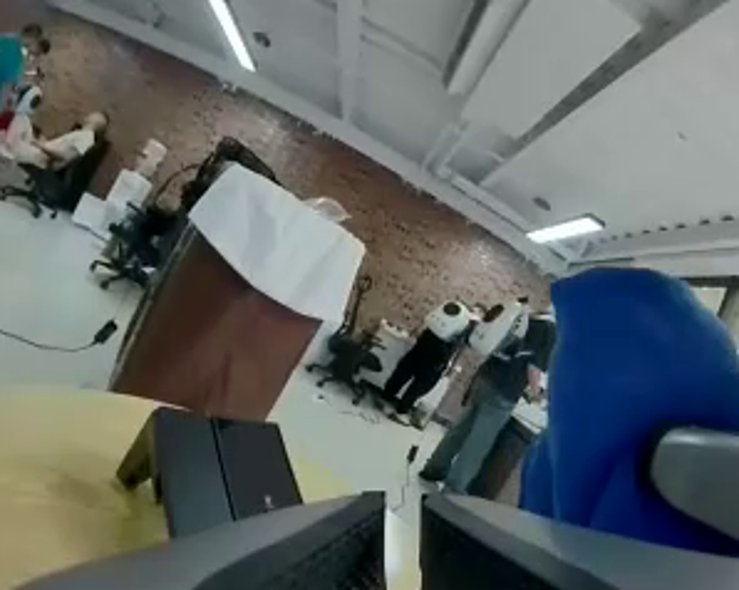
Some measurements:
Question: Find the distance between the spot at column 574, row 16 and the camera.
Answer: about 141.7 cm

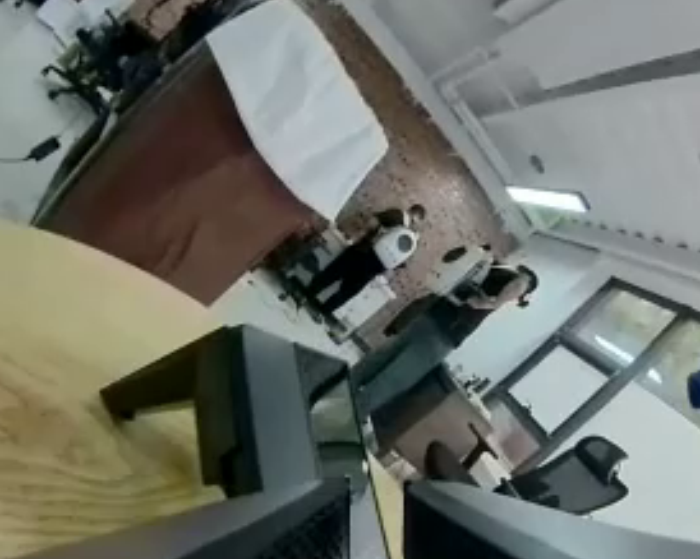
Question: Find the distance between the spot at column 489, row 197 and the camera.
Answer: about 458.2 cm

